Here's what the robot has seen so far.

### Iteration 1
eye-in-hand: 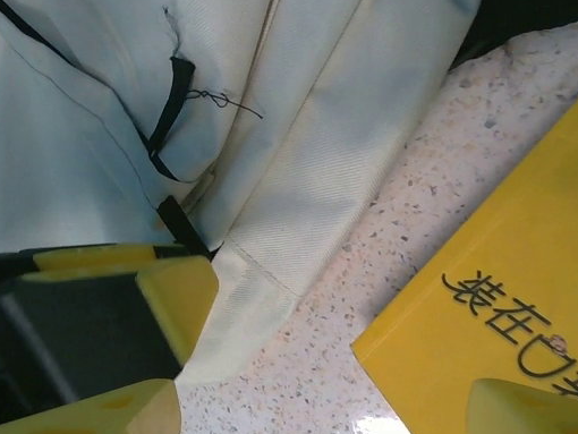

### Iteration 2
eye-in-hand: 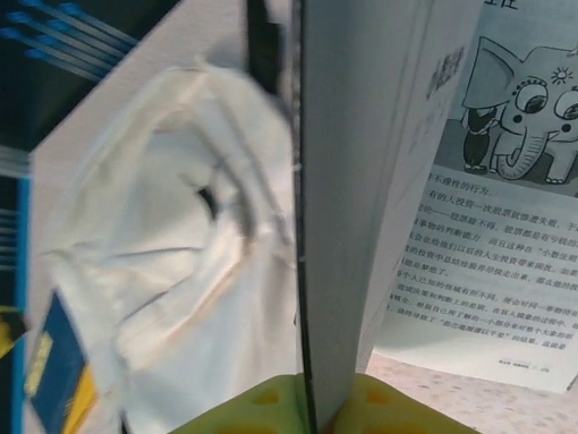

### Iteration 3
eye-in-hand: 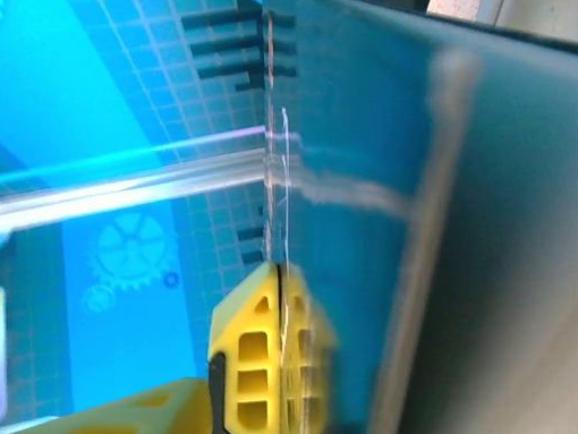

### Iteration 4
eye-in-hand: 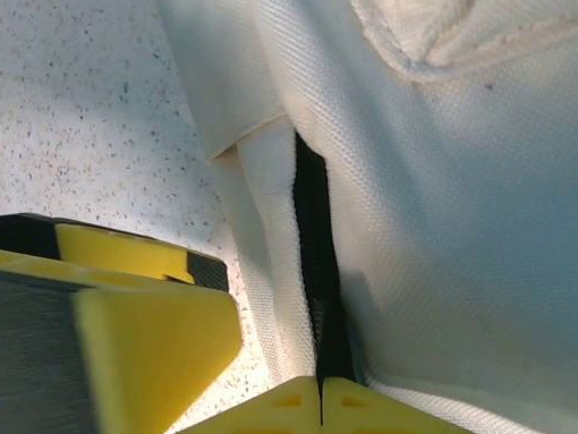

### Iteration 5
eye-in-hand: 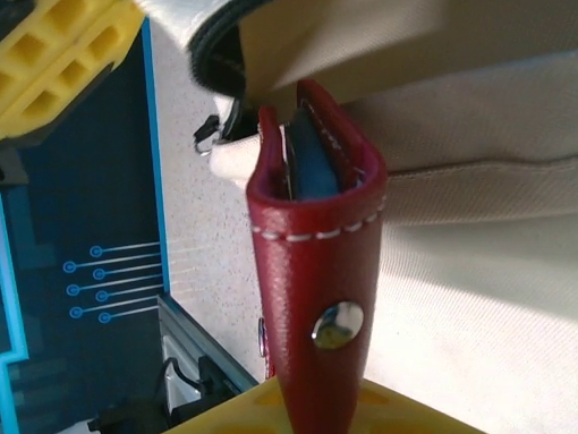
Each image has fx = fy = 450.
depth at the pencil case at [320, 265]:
5 cm
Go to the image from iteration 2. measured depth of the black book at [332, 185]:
5 cm
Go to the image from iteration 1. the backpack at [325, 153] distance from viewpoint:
18 cm
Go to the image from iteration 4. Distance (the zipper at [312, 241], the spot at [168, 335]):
5 cm
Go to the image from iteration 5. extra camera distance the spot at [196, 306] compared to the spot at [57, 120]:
45 cm
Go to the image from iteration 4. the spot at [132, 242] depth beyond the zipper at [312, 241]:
3 cm
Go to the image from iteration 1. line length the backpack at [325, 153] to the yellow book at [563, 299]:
10 cm
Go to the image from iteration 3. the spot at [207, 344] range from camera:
71 cm
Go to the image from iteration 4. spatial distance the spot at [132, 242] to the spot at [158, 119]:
9 cm
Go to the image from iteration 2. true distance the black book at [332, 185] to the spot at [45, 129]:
92 cm
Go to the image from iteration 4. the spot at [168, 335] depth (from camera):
9 cm
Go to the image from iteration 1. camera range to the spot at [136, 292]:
14 cm
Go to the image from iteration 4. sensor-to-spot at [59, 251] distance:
16 cm
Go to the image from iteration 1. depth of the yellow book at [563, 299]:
13 cm
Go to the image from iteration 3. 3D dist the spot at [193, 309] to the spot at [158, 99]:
33 cm
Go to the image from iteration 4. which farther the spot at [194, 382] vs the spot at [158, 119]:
the spot at [158, 119]
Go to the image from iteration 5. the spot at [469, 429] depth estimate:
6 cm
